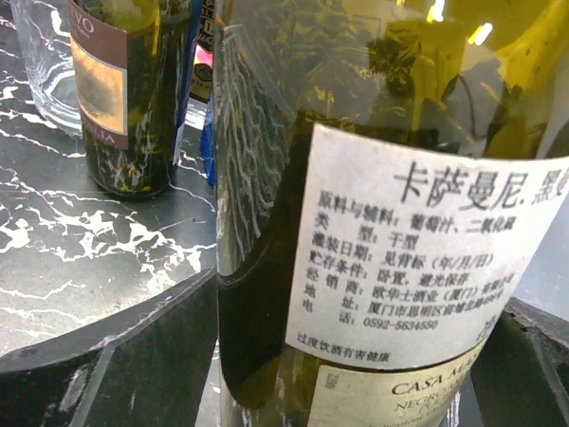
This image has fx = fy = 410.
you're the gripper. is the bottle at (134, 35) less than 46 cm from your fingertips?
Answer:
Yep
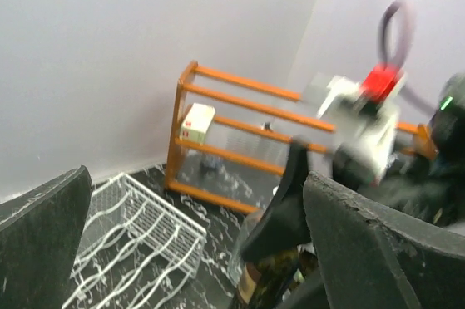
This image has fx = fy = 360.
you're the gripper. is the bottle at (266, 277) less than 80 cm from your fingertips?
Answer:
Yep
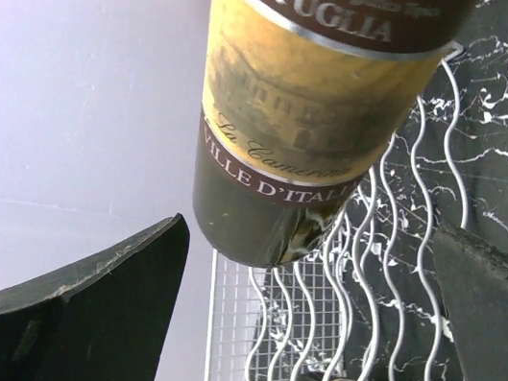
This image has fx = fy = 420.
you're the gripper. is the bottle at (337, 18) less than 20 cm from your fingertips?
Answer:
Yep
